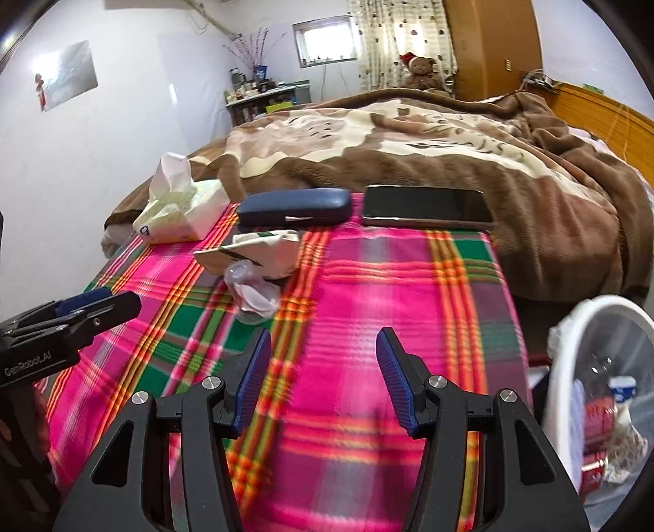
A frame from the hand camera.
Comparing how far point (178, 96) and point (135, 285) are from the camera, the nearer is point (135, 285).
The distance from point (178, 96) to point (262, 438) is 83.3 in.
Point (299, 422) appears at a camera distance of 5.3 in.
The camera depth at point (104, 312) is 4.6 in.
Between point (323, 91) and point (357, 220), the greater distance from the camera belongs to point (323, 91).
Along the camera's viewing axis, point (262, 438) is 5.1 in out.
